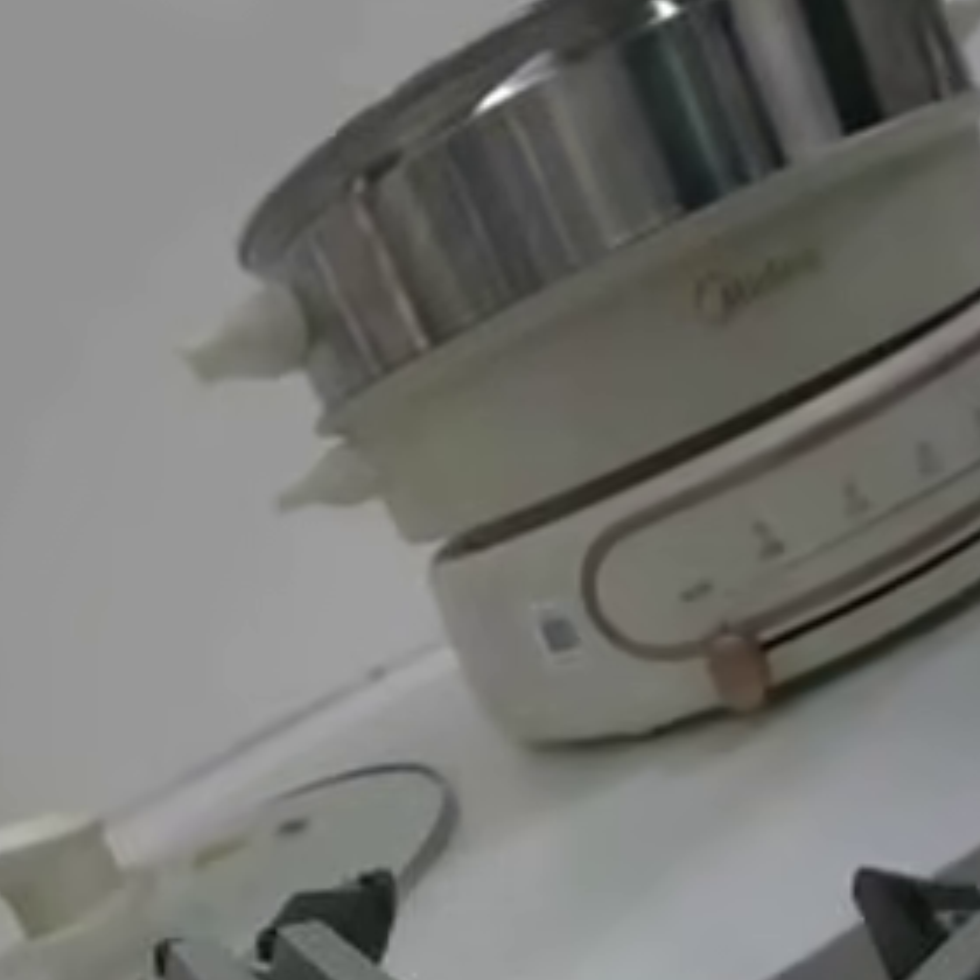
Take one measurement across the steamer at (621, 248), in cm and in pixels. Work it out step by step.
True size ≈ 22.2 cm
Endpoints: (496, 29), (852, 652)
Apparent size = sqrt((852 - 496)^2 + (652 - 29)^2) = 718 px
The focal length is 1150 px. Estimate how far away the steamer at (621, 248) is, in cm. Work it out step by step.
Distance = focal length * true size / apparent size = 1150 * 22.2 / 718 = 35.6 cm
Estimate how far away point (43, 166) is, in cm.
76.6
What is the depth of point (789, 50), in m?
0.347
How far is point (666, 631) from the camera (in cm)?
38.2
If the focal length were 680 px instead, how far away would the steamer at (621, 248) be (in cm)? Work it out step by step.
Distance = focal length * true size / apparent size = 680 * 22.2 / 718 = 21.0 cm
